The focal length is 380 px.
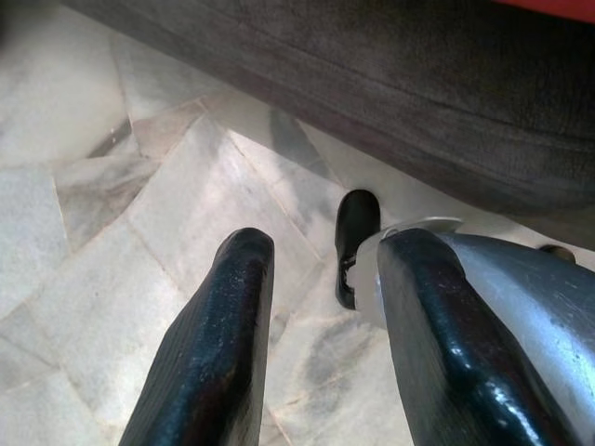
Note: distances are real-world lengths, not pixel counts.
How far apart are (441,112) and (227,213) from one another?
0.478 m

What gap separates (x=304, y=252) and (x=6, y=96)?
61.9 centimetres

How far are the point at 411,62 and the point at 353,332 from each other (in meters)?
0.506

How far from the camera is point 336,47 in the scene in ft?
0.745

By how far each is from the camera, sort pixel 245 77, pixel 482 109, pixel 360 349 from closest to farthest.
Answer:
pixel 482 109
pixel 245 77
pixel 360 349

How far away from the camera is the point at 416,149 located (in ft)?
0.841

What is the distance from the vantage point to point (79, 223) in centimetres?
67.3

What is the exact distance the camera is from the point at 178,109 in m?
0.654

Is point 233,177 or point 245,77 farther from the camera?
point 233,177

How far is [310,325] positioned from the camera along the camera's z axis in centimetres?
64.3

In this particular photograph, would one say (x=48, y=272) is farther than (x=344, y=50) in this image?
Yes

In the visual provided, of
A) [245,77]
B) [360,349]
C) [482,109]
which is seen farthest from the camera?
[360,349]

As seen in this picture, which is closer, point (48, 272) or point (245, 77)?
point (245, 77)

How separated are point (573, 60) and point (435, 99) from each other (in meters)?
0.069

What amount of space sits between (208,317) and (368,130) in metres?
0.228

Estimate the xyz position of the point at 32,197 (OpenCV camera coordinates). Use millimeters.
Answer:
(-491, -44, 681)

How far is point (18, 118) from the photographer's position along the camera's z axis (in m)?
0.685

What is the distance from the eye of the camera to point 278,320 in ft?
2.124

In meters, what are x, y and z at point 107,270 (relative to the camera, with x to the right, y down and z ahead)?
(-0.347, 0.088, 0.670)

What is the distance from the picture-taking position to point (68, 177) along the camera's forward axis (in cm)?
67.4

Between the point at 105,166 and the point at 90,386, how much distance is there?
15.77 inches

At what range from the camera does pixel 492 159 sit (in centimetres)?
23.3

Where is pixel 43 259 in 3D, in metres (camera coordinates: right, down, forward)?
(-0.470, 0.069, 0.681)
